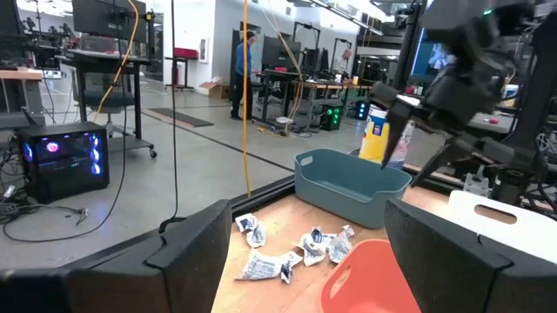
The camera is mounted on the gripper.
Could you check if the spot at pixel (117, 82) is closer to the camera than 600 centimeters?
Yes.
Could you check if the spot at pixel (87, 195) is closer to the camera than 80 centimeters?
No.
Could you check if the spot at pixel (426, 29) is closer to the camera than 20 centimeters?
No.
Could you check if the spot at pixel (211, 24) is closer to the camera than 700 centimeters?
Yes.
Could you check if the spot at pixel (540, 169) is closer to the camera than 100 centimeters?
Yes.
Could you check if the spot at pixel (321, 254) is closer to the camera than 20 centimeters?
No.
